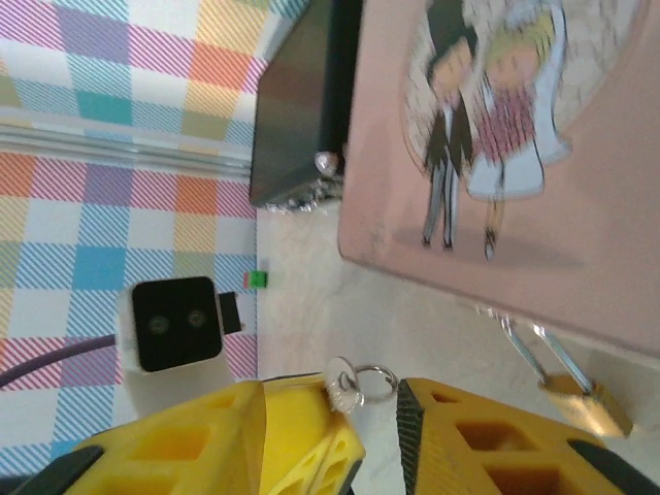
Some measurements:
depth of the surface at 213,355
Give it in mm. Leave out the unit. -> 197
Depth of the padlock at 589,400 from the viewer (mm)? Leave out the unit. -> 175
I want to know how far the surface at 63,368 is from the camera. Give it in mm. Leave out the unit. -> 712
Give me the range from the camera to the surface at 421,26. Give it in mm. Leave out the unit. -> 198
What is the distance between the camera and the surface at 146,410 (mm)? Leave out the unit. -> 177
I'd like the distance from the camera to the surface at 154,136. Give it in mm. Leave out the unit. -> 825
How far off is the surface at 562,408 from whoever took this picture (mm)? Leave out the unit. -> 194
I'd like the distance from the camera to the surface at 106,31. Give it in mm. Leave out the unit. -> 568
